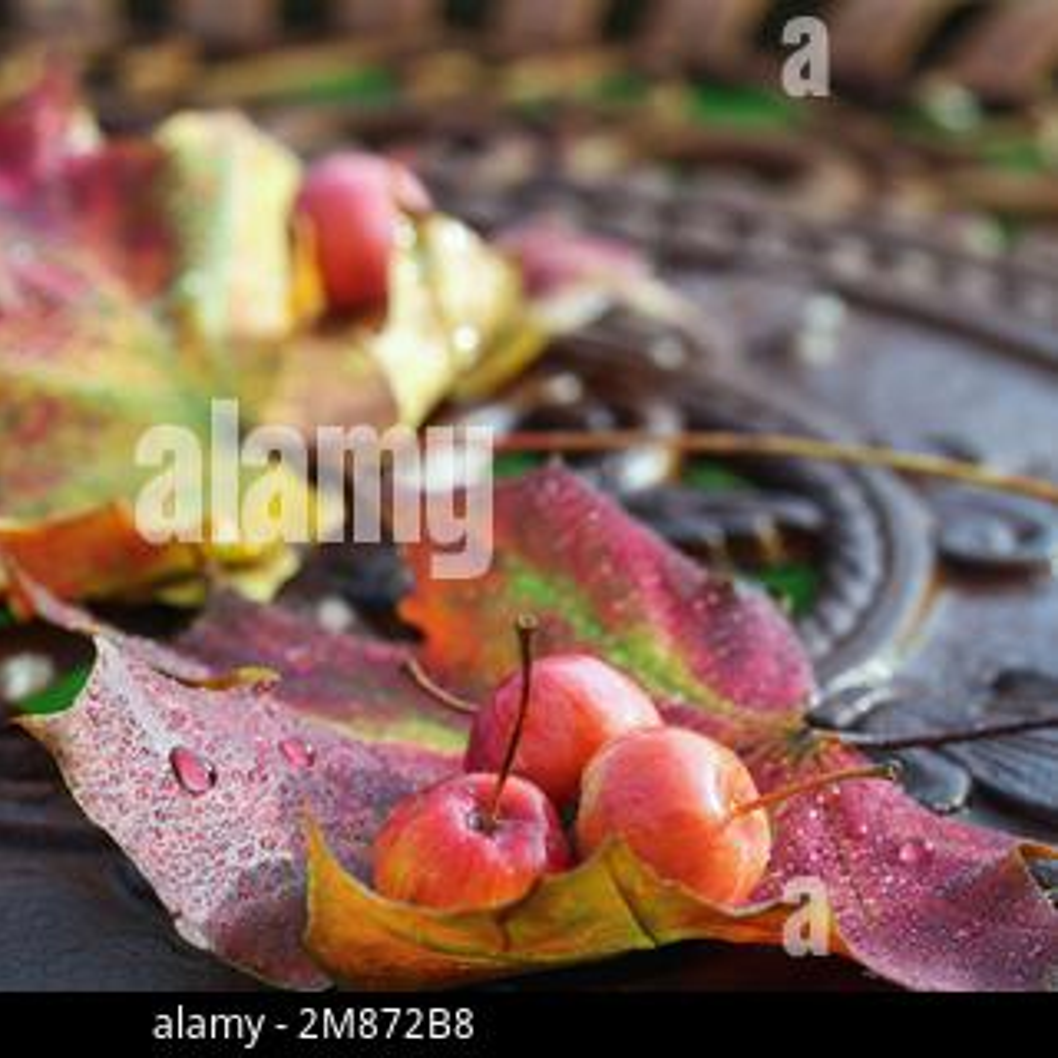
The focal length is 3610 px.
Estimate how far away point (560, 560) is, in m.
0.43
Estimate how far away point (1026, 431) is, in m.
0.54
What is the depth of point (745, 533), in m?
0.49
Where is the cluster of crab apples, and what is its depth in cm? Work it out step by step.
Pixel: (580, 781)
Opposite edges: (391, 814), (848, 775)
Size in the image = √((848 − 391)² + (814 − 775)²) = 459 px
True size ≈ 4.8 cm
Depth = focal length × true size ÷ size in the image = 3610 × 4.8 ÷ 459 = 37.8 cm
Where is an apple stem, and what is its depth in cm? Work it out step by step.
Pixel: (520, 715)
Opposite edges: (494, 828), (530, 616)
Size in the image = √((530 − 494)² + (828 − 616)²) = 215 px
True size ≈ 2.2 cm
Depth = focal length × true size ÷ size in the image = 3610 × 2.2 ÷ 215 = 36.9 cm
